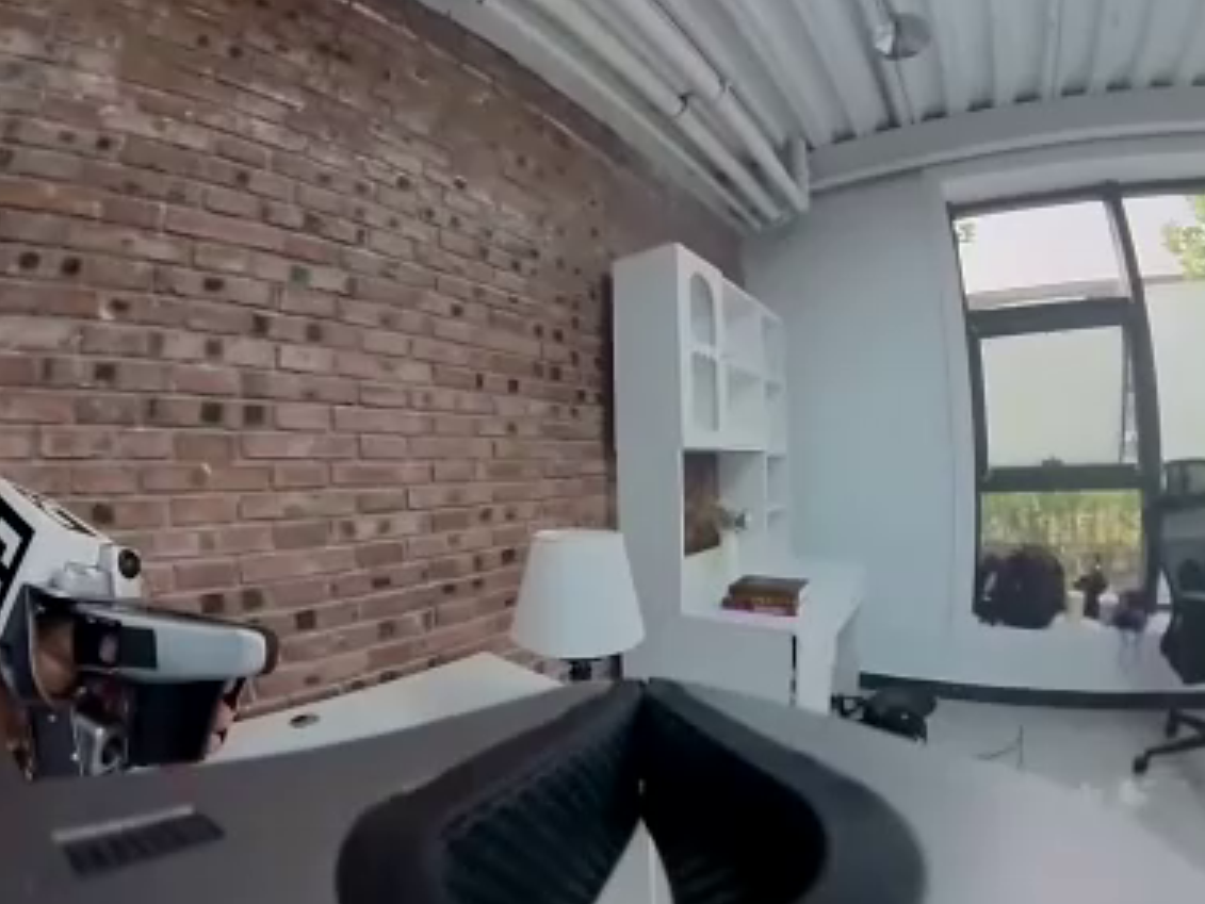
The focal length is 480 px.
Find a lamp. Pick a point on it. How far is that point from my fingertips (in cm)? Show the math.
Where the fingertips would meet: at (611, 674), depth: about 10.7 cm
Lamp: at (573, 598), depth: about 69.4 cm
Forward = object depth - fingertip depth = 69.4 - 10.7 = 58.7 cm
Right of the fingertips: about -9.3 cm
Down from the fingertips: about 17.2 cm
Distance = sqrt(forward^2 + right^2 + down^2) = sqrt(58.7^2 + (-9.3)^2 + 17.2^2) = 61.9 cm
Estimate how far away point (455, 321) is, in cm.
117.2
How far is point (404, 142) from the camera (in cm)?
103.0
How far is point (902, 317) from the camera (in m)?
2.228
